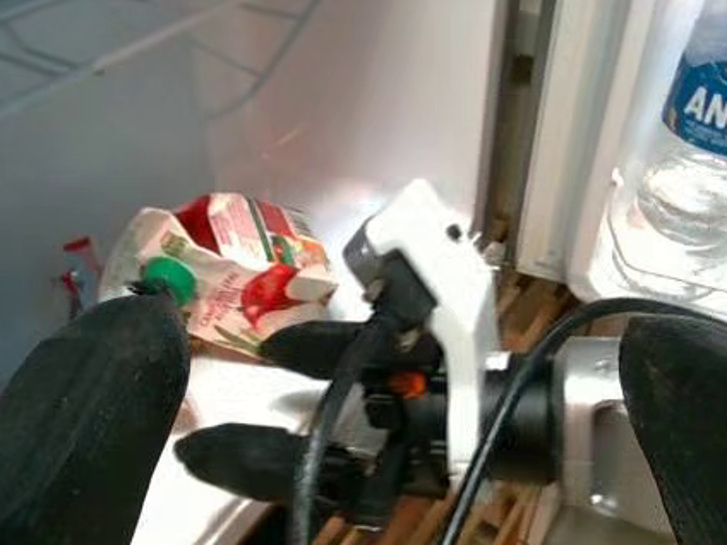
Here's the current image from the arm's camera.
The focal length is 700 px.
<question>Not the pixel distance, the real one: how far is the spot at pixel (124,266) from the spot at pixel (614,132)? Tell me briefly.</question>
<answer>I get 10.6 inches.</answer>
<question>Camera-to-spot at pixel (235,5) range? Tell me briefly.</question>
<answer>Roughly 19.5 inches from the viewpoint.</answer>
<question>Which one is deeper in the image, the spot at pixel (614,132) or the spot at pixel (348,100)? Tell me briefly.</question>
<answer>The spot at pixel (348,100), it's more distant.</answer>
<question>What's the depth of the spot at pixel (698,509) in this frame? Tell me briefly.</question>
<answer>Somewhere near 3.2 inches.</answer>
